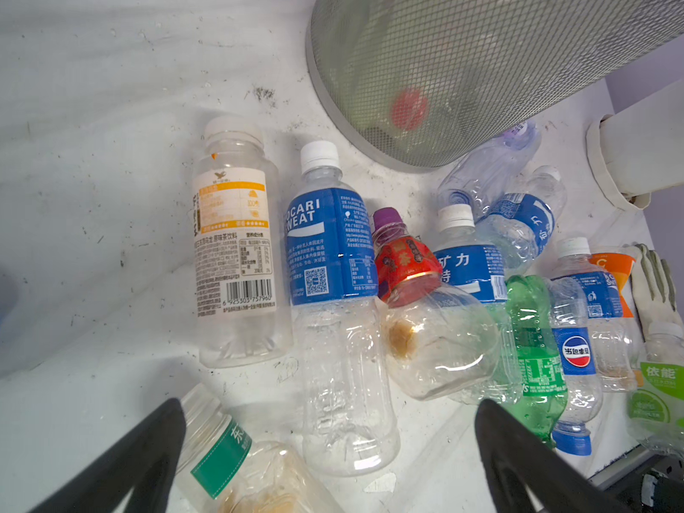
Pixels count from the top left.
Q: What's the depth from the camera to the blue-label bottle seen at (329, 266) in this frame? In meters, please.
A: 0.185 meters
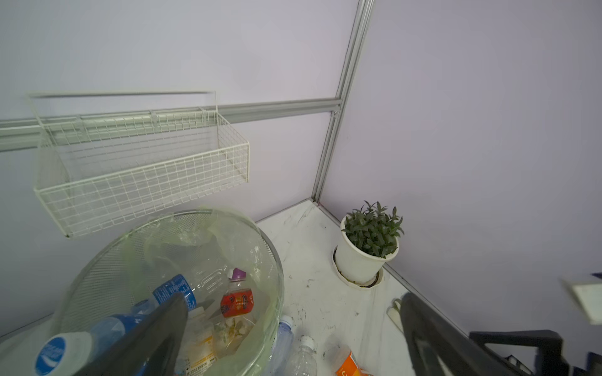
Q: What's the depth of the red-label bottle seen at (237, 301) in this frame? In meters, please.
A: 0.365 meters
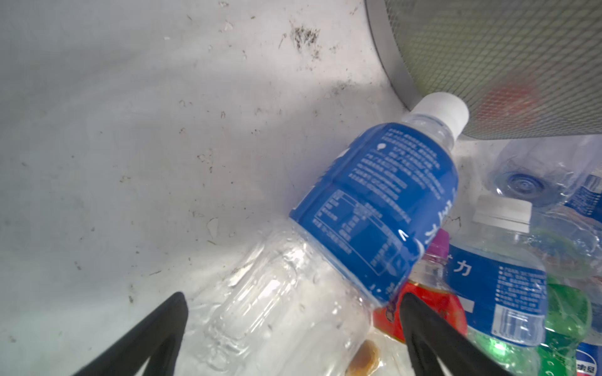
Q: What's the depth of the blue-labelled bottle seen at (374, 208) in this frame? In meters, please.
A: 0.087 meters
